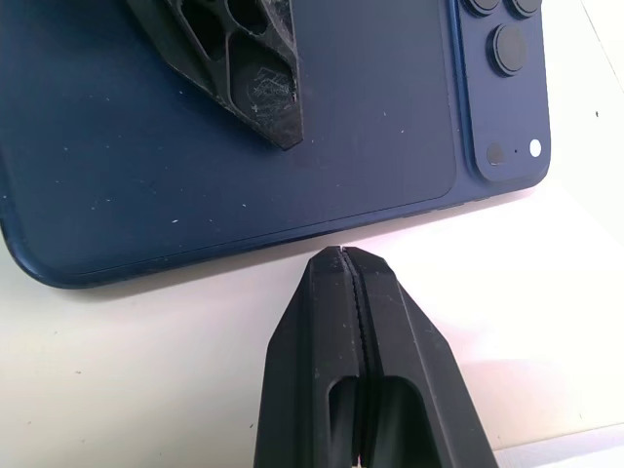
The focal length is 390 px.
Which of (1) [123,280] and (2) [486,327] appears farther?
(2) [486,327]

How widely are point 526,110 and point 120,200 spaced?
5.26 inches

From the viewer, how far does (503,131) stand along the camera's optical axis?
0.13 metres

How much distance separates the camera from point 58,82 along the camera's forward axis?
8.2 cm

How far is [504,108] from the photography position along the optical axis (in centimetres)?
13.0

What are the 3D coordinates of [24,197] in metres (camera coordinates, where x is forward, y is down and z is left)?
(0.080, -0.008, 0.059)

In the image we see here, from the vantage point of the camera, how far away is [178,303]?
0.10 m

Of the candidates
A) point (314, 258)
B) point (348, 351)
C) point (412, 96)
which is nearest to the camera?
point (348, 351)

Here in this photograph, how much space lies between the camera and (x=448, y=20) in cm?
12.1

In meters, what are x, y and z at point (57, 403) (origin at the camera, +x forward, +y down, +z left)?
(0.087, 0.039, 0.057)

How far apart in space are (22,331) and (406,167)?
0.11m

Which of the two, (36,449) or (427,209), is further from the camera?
(427,209)

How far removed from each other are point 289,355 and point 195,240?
42mm

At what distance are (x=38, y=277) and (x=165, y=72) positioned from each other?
0.176 ft

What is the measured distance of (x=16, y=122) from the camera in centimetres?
7.9

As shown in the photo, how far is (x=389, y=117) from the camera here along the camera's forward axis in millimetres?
113

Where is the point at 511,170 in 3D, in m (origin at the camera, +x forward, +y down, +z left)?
(0.133, -0.022, -0.071)

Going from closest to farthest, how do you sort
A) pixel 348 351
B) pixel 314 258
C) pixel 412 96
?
pixel 348 351 → pixel 314 258 → pixel 412 96

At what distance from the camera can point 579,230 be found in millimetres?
151

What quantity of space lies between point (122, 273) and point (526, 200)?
140mm

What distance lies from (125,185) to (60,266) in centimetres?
2.3

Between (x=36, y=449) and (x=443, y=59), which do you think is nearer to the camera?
(x=36, y=449)

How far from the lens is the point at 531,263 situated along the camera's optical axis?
13.8 cm
